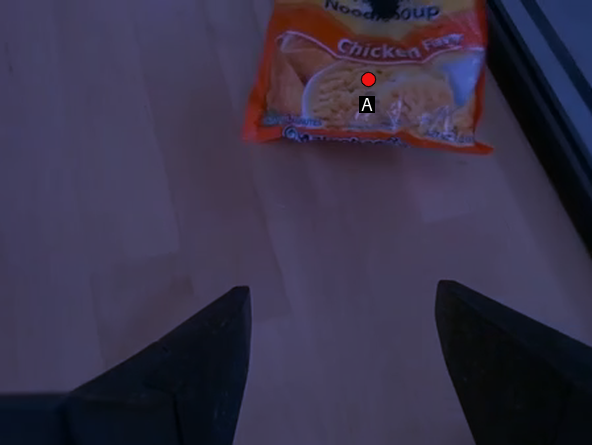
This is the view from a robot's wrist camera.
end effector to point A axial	160mm
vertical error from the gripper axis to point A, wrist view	up: 53mm
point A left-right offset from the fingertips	right: 30mm
